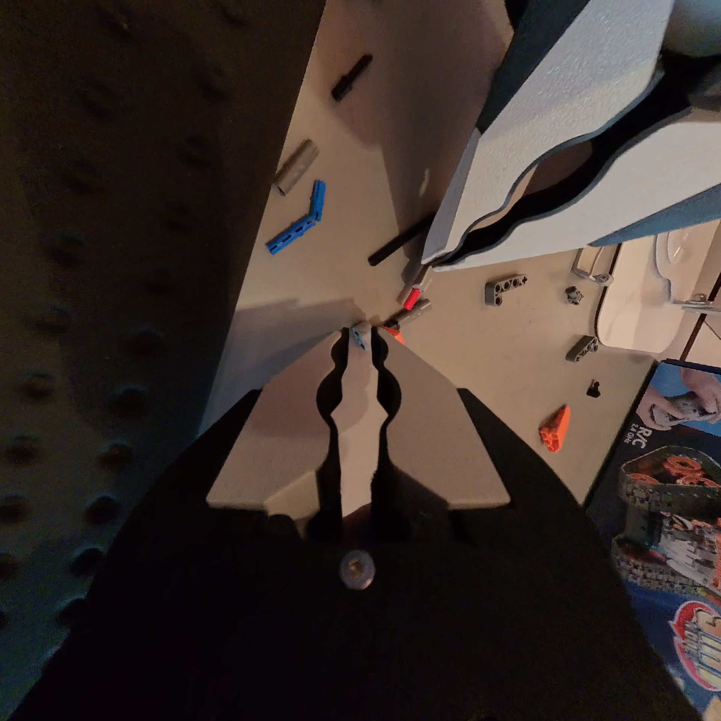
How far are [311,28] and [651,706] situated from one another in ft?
0.623

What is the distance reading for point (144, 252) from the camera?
9.8 cm

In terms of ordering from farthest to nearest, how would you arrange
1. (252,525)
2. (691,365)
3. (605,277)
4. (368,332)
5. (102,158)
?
(691,365) > (605,277) > (368,332) > (102,158) > (252,525)

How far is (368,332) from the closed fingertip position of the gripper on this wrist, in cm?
1.2

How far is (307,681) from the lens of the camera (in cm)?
3.9

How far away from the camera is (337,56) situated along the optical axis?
12.5cm

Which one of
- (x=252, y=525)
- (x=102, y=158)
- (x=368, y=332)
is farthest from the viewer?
(x=368, y=332)

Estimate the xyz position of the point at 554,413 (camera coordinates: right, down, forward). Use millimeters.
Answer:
(176, 48, 273)

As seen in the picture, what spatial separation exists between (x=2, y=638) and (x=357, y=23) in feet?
0.880

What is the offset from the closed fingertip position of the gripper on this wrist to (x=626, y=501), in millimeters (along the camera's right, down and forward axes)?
(282, 164, 168)

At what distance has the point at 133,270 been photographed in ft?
0.321

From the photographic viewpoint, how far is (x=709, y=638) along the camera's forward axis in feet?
0.838

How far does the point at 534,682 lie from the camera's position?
3.9 cm

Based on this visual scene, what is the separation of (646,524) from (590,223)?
0.357 m

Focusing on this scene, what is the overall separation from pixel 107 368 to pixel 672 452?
1.500ft

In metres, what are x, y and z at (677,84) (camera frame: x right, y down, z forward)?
(0.087, -0.076, 0.083)

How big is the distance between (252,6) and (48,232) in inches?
3.66

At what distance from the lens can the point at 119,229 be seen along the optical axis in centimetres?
9.4

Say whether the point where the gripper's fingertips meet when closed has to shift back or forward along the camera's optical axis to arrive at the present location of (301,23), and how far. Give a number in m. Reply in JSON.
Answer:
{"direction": "back", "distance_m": 0.046}

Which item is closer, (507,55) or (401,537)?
(507,55)

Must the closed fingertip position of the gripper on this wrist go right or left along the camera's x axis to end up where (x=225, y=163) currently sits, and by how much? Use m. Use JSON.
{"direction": "left", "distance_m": 0.046}

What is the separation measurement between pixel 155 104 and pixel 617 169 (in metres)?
0.139

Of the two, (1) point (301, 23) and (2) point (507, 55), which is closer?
(2) point (507, 55)

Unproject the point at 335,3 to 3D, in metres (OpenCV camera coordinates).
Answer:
(-0.010, -0.142, 0.120)

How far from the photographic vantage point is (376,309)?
0.542 ft

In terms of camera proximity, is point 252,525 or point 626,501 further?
point 626,501

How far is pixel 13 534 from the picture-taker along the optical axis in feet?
0.330
